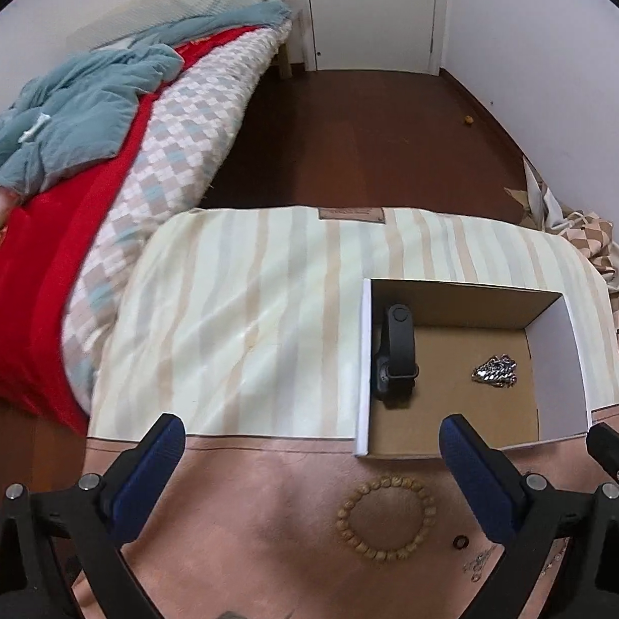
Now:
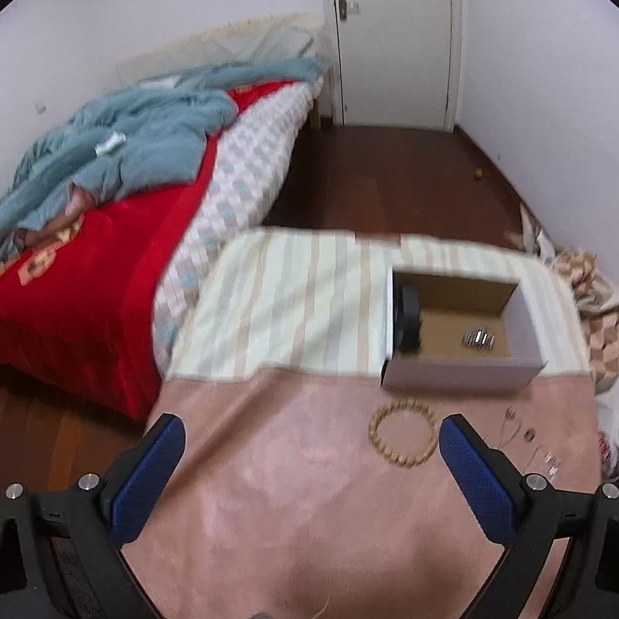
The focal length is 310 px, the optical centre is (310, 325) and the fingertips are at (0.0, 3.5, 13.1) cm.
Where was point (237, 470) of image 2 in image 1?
[177, 560]
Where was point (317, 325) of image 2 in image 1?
[259, 367]
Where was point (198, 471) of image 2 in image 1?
[137, 559]
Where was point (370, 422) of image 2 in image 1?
[338, 510]
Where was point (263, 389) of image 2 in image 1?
[192, 468]
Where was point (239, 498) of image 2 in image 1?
[185, 589]
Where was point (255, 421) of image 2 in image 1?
[189, 510]
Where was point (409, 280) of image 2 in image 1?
[397, 292]
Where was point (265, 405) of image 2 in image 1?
[198, 488]
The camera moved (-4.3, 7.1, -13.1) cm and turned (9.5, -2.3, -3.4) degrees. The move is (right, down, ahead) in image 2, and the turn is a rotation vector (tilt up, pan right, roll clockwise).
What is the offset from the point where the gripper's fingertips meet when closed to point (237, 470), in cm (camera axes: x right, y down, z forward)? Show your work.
Match in image 1: (177, 560)
Lens distortion: too large to triangulate
Depth by eye ≈ 29.0 cm
Right of the camera ≈ -7.6 cm
Down from the camera ≈ 15.0 cm
Offset = (right, down, depth) - fingertips = (-7.6, 15.0, 29.0) - (0.0, 3.5, 13.1) = (-7.6, 11.5, 15.9) cm
Is that point where the fingertips would close? no
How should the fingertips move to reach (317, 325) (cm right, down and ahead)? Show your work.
Match in image 1: (259, 367)
Lens distortion: small
With the camera's turn undone = (259, 367) rotated by (-9.5, 2.3, 3.4) degrees = (266, 418)
Disparity in y = 418 - 325 = 93 px
Pixels from centre = 418 - 325 = 93 px
Depth = (focal length · move down - pixels from centre · move ahead) / disparity = (310 · 7.1 - 93 · (-13.1)) / 93 = (2201 - (-1218.3)) / 93 = 3419.3 / 93 = 36.8 cm
Right of the camera = (x - centre x) · depth / focal length = (317 - 310) · 36.8 / 310 = 0.8 cm
Down from the camera = (y - centre y) · depth / focal length = (325 - 325) · 36.8 / 310 = 0.0 cm
Offset = (right, down, depth) - fingertips = (0.8, 0.0, 36.8) - (0.0, 3.5, 13.1) = (0.8, -3.5, 23.7) cm
Is that point where the fingertips would close? no
